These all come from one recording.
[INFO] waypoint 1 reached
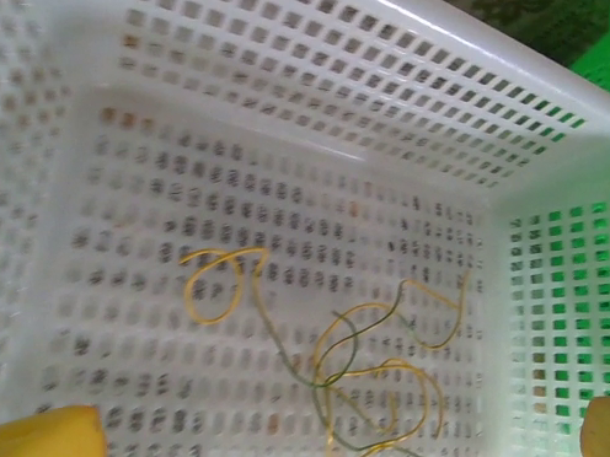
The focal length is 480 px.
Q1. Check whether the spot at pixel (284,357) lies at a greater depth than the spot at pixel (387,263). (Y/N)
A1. N.

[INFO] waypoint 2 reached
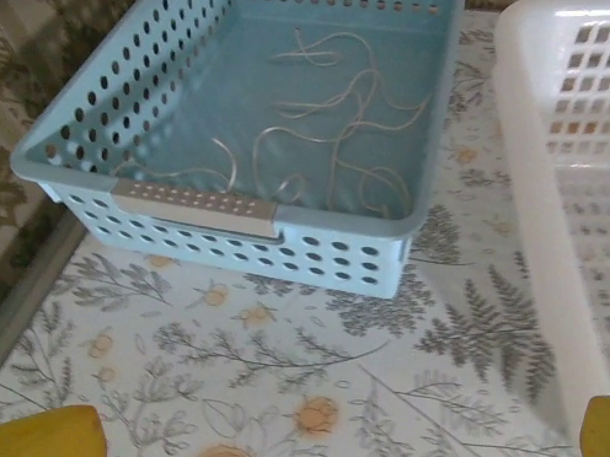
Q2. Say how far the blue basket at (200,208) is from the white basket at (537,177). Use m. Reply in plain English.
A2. Around 0.141 m.

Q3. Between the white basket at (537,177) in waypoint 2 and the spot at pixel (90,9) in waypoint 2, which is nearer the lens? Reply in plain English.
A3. The white basket at (537,177) in waypoint 2 is closer.

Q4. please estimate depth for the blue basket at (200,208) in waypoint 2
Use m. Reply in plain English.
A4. 0.218 m, roughly.

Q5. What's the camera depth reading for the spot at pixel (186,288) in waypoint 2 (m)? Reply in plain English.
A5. That's 0.290 m.

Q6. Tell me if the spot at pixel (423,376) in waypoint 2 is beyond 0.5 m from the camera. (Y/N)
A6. N.

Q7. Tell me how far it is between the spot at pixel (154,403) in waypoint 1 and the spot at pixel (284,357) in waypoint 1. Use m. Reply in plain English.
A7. Somewhere around 0.068 m.

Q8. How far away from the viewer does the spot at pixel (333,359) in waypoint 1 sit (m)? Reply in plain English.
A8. 0.264 m, roughly.

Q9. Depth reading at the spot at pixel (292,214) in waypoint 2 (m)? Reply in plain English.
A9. About 0.211 m from the camera.

